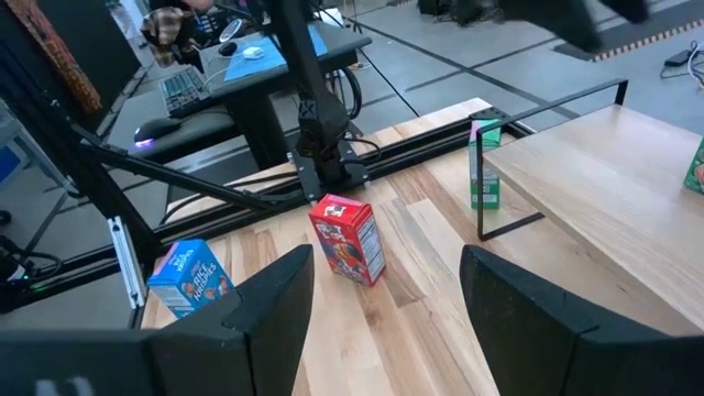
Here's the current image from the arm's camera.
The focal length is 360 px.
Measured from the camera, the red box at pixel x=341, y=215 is 44.6 cm away.
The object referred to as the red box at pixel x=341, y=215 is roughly 13.6 cm long.
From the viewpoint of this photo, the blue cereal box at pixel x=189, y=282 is 44.1 cm away.
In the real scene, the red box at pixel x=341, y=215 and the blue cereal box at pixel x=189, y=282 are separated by 20.7 cm, point to point.
